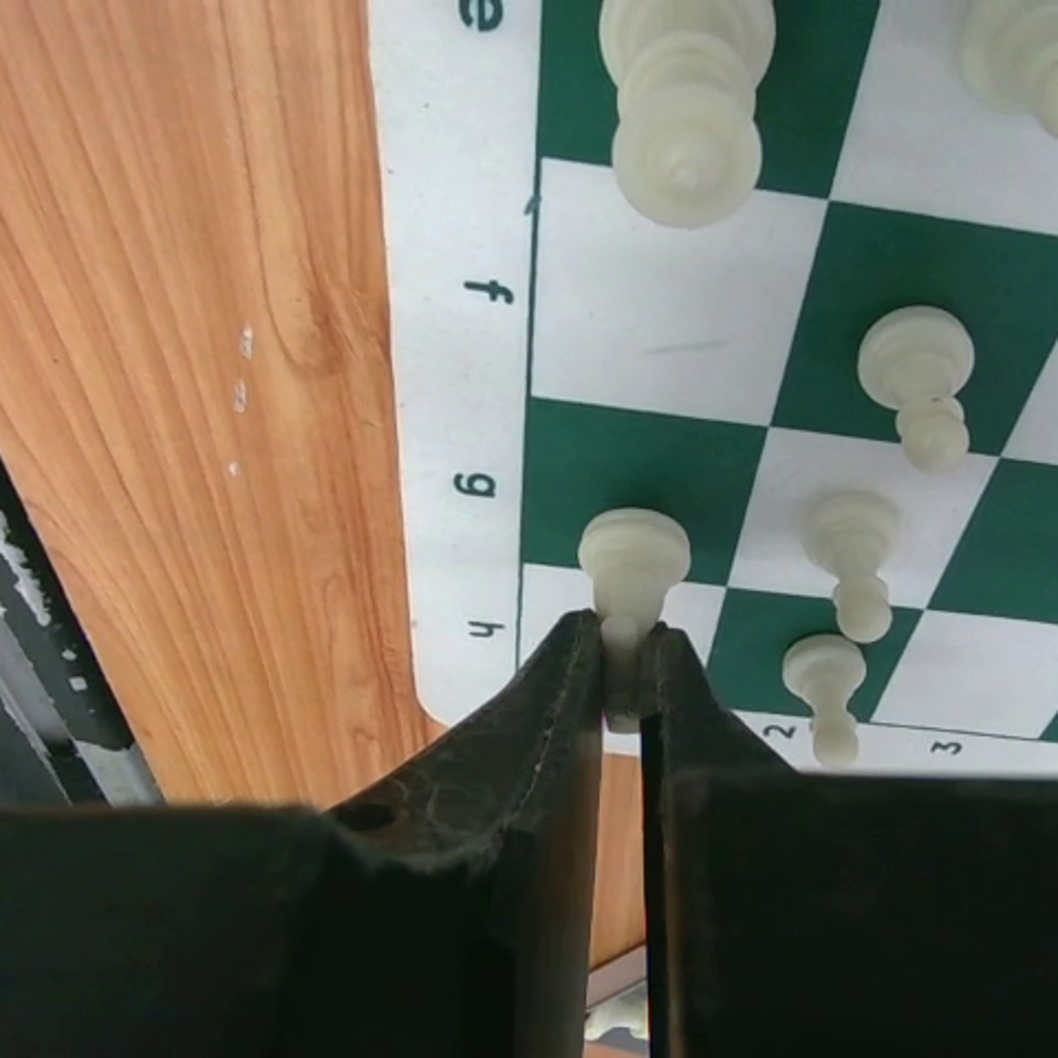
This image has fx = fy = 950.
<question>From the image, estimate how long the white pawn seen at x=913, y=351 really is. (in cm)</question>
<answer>2.2cm</answer>
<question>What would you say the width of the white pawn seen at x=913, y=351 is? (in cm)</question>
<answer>1.3cm</answer>
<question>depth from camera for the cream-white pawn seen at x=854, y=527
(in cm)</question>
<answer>15.5cm</answer>
